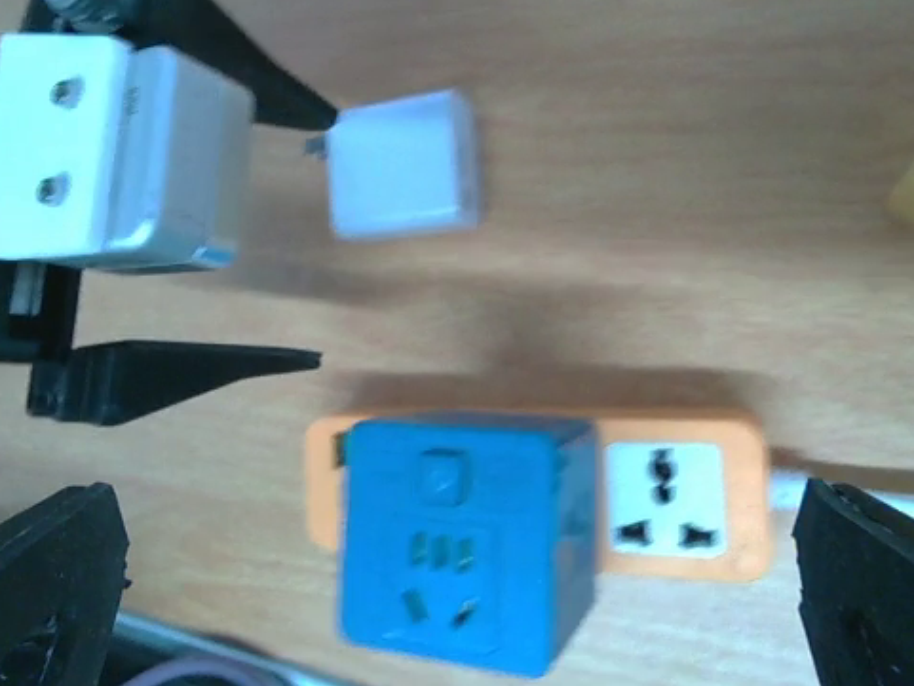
A laser rangefinder at the camera fires one pulse that strikes both the white plug at <401, 154> and the blue cube at <468, 557>. Does the reflection off the white plug at <401, 154> come back later?

Yes.

If the camera were focused on the blue cube at <468, 557>, would switching to the white plug at <401, 154> mean focusing nearer?

No.

